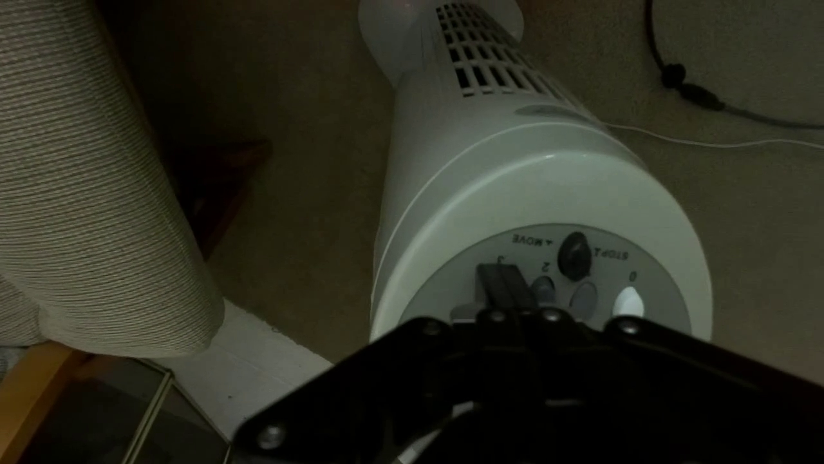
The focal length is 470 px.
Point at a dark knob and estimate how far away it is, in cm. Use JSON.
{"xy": [575, 257], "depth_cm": 17.4}
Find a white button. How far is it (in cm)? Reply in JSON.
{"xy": [628, 303], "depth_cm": 18.4}
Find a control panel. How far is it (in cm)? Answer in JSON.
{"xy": [544, 253], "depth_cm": 17.6}
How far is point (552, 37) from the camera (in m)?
0.838
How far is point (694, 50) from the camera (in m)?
0.846
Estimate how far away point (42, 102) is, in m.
0.389
